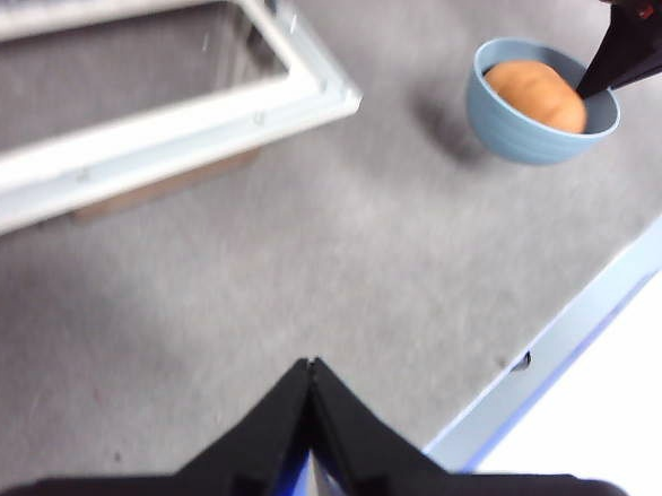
Along the camera's viewing axis, the blue bowl @ (510, 135) is 39.5 centimetres out.
Relative to where the jaws point in the wrist view, the blue bowl @ (510, 135) is 3.1 centimetres up.
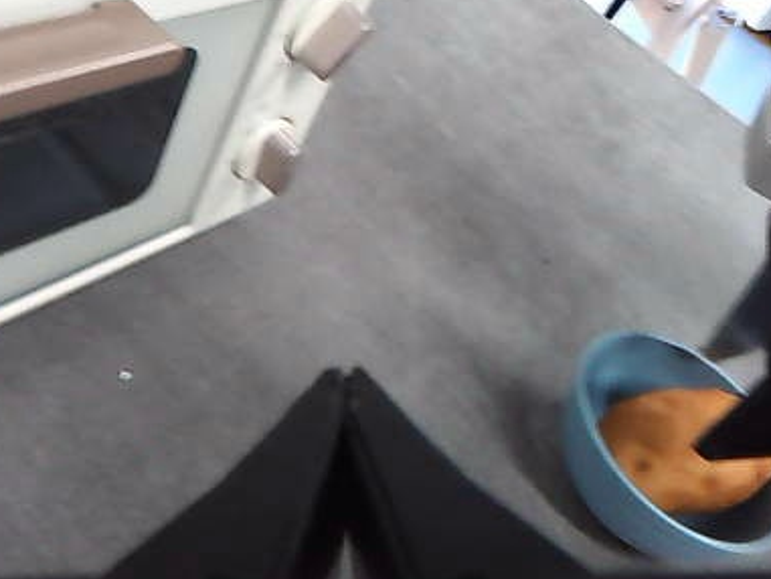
Along the camera's viewing axis, the potato @ (648, 430) is 45.8 centimetres out.
